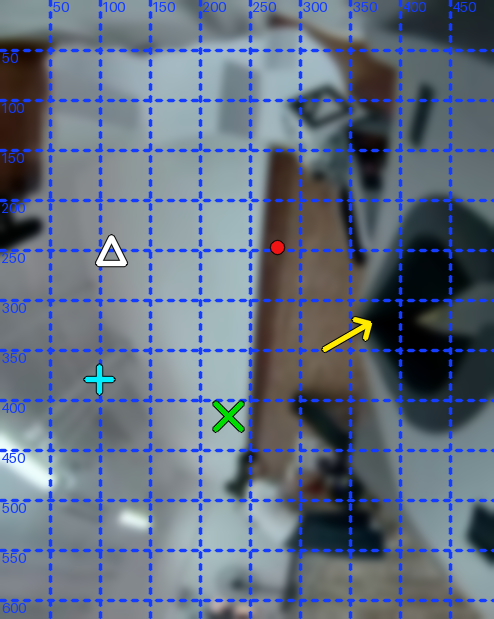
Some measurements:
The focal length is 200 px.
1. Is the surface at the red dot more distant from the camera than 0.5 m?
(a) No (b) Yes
b
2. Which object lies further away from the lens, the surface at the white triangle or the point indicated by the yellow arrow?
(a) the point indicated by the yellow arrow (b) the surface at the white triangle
b
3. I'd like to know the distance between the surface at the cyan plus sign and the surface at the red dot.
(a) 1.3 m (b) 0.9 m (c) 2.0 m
c
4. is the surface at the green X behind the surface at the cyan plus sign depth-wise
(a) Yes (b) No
a
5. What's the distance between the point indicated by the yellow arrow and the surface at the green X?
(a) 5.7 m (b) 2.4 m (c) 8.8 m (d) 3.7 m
b
